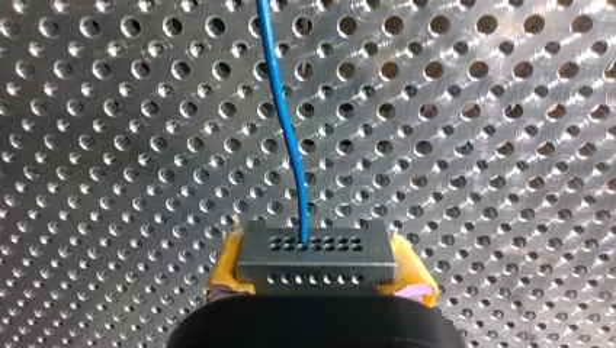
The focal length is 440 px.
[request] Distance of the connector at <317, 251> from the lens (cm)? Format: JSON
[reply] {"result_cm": 12.5}
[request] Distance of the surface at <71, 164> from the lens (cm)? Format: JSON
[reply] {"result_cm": 24.9}
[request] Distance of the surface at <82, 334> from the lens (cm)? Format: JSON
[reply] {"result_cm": 33.3}
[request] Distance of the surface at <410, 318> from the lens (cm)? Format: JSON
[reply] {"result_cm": 8.5}
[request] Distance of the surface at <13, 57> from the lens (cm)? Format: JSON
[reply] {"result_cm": 21.7}
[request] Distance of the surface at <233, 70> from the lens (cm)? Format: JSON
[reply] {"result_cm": 21.2}
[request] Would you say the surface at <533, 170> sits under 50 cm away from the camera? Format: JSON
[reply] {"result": true}
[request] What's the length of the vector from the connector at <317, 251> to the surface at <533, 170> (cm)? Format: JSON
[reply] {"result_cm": 15.6}
